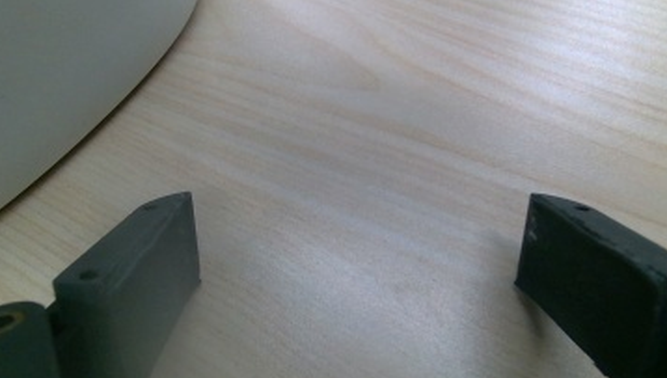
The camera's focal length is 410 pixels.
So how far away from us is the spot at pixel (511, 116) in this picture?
14.9 centimetres
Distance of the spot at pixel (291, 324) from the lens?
11.5 centimetres
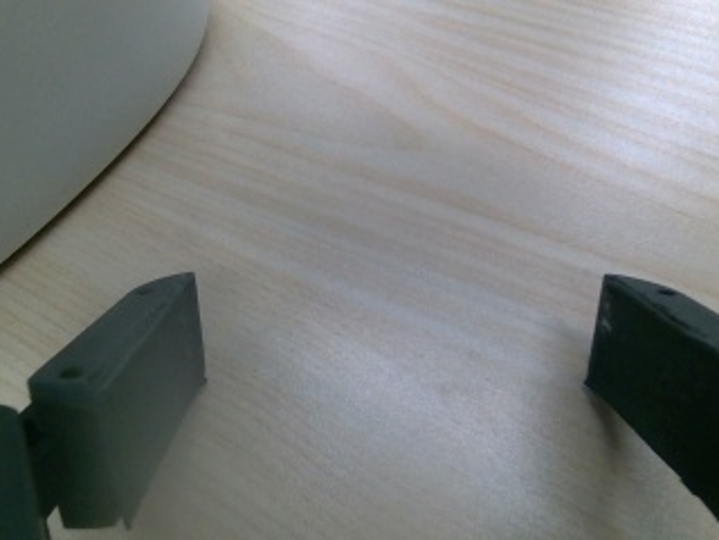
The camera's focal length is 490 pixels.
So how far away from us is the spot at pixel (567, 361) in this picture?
12.4 centimetres
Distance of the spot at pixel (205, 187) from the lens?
14.8 centimetres
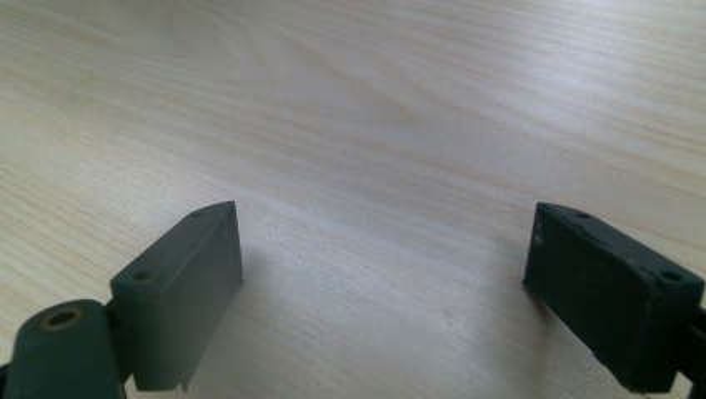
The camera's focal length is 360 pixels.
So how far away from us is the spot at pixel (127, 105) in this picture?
14.9 centimetres
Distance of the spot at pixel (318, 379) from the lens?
10.7 centimetres
